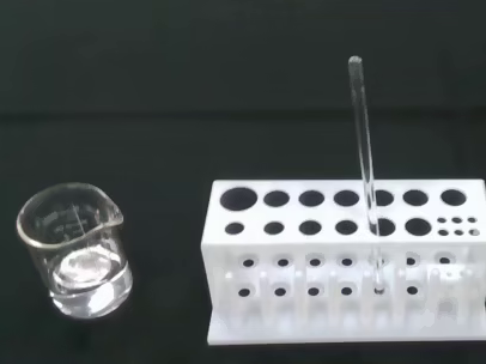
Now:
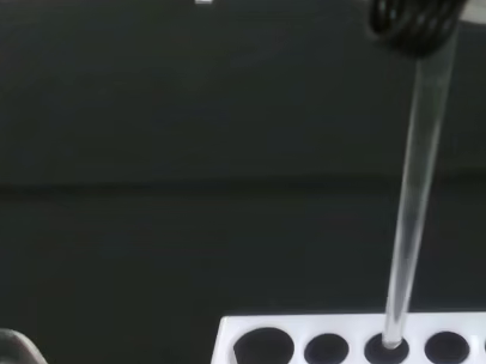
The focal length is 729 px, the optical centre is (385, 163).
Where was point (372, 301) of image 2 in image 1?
hidden
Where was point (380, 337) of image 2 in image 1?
[308, 192]
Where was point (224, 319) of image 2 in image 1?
[215, 182]
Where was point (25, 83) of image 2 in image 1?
[43, 39]
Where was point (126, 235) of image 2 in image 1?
[134, 147]
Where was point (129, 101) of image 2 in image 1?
[126, 55]
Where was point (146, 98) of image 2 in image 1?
[139, 54]
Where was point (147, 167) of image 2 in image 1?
[144, 102]
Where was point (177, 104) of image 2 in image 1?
[163, 59]
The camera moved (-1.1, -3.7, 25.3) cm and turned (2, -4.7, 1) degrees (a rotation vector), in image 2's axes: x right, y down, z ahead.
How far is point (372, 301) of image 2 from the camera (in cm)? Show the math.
Match in image 1: hidden, so can't triangulate
Depth ≈ 47.7 cm
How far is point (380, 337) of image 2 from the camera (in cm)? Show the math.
Match in image 1: (308, 192)
Lens distortion: small
Without the rotation = (308, 192) rotated by (-2, 4.7, -1) degrees = (369, 218)
Shift in y = 218 − 337 = -119 px
Pixels from centre = 218 − 163 = 55 px
Depth = (focal length × move down − pixels from centre × move ahead) / shift = (729 × (-3.7) − 55 × 25.3) / (-119) = (-2697.3 − 1391.5) / (-119) = -4088.8 / (-119) = 34.4 cm
